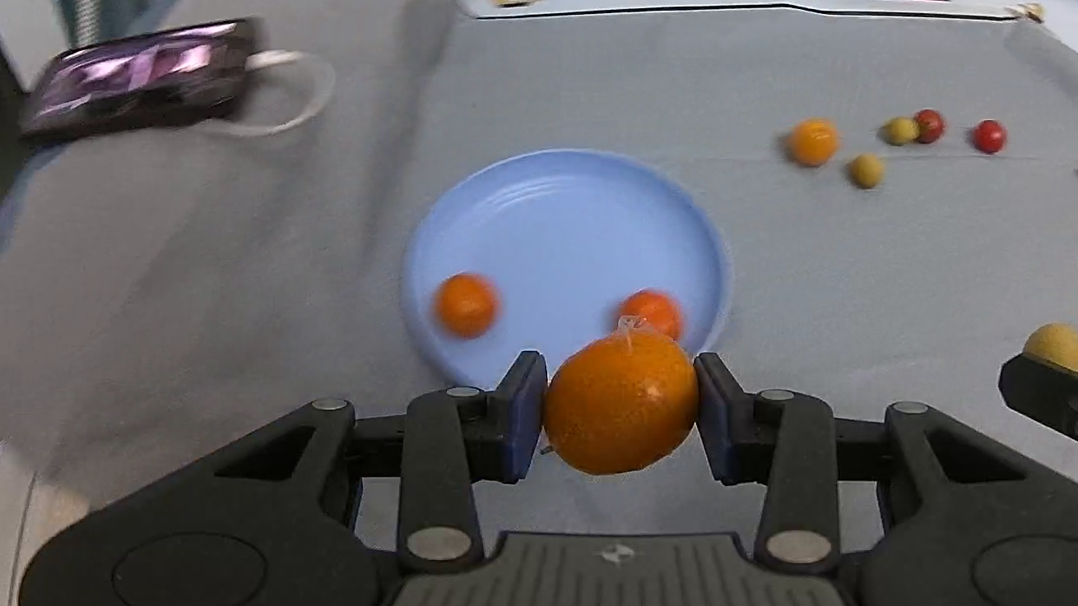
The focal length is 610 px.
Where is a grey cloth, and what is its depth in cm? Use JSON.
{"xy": [185, 286], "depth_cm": 22.2}
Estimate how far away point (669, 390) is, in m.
0.125
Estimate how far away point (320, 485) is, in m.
0.068
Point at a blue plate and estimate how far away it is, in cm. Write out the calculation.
Location: (569, 234)
Edges: (403, 289), (719, 235)
Apparent span = √((719 − 403)² + (289 − 235)²) = 321 px
Actual span ≈ 20.0 cm
Distance = focal length × actual span ÷ apparent span = 610 × 20.0 ÷ 321 = 38.0 cm
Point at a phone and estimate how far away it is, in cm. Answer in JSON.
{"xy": [185, 75], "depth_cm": 25.7}
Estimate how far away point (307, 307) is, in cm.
28.8
